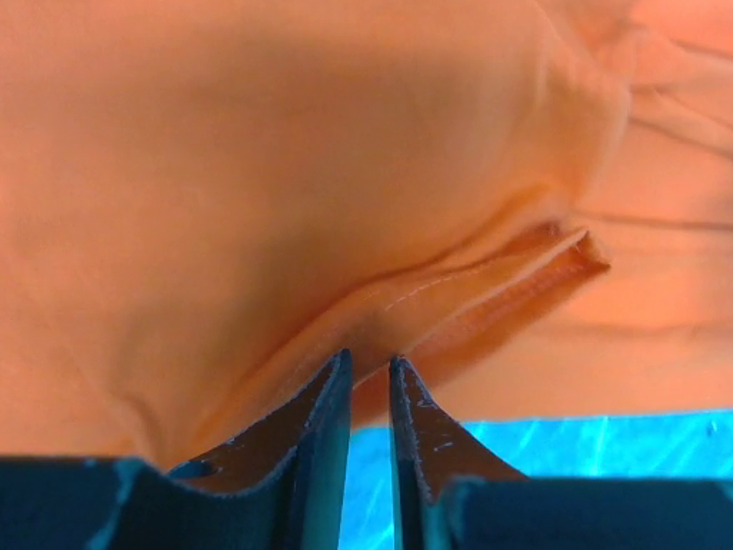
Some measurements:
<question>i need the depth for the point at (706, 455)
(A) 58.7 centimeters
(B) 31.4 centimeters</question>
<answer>B</answer>
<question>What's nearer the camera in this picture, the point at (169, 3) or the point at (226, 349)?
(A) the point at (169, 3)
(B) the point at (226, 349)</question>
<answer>A</answer>
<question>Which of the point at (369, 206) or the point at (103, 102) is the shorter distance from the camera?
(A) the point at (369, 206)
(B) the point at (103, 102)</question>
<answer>B</answer>
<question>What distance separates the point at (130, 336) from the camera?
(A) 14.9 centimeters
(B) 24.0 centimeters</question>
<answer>A</answer>
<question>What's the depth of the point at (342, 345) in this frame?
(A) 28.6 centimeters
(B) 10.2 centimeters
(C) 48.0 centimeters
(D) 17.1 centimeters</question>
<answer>D</answer>
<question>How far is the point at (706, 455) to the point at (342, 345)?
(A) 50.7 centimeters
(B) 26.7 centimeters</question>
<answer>B</answer>
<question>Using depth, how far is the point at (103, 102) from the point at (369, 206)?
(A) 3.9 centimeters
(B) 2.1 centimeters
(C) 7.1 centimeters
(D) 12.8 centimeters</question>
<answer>C</answer>
